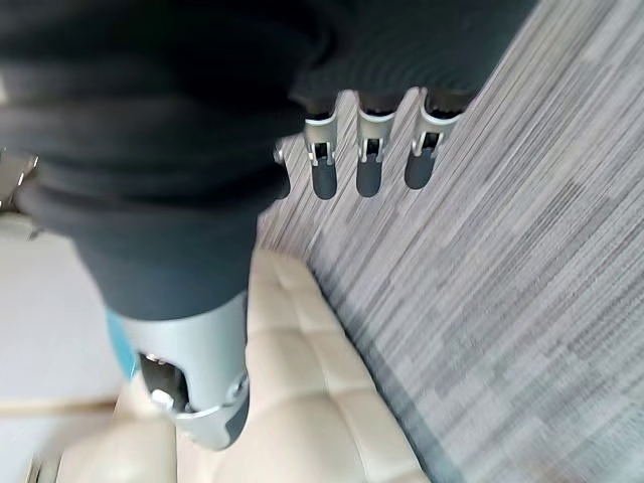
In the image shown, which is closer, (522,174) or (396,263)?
(522,174)

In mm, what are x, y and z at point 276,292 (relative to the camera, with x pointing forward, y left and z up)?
(935, 88, -100)

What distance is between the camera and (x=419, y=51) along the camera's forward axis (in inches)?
2.57

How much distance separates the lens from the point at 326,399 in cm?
68.7

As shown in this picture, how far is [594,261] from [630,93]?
11.82 inches

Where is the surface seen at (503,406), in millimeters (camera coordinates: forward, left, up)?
(630, -386, -289)

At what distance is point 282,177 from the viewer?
0.066 metres

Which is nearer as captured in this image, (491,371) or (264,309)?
(491,371)

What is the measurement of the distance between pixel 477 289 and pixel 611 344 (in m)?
0.236

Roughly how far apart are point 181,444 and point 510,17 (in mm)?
1135

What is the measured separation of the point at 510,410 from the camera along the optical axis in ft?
2.034

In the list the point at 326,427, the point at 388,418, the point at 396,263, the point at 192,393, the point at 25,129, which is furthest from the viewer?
the point at 396,263

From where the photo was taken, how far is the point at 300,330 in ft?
2.754

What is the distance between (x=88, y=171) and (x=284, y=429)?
25.87 inches

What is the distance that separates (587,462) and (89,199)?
2.465 ft

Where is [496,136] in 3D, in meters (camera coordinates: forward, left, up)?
(0.732, -0.434, 0.278)

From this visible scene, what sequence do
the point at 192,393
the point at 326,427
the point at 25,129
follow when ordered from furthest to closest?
the point at 326,427 > the point at 192,393 > the point at 25,129

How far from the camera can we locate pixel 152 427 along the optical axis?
40.65 inches

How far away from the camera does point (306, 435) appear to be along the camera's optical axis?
1.976ft

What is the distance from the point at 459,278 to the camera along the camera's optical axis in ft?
2.451

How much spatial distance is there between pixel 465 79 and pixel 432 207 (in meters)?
0.823

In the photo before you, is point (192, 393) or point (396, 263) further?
point (396, 263)

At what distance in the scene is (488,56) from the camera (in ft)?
0.229
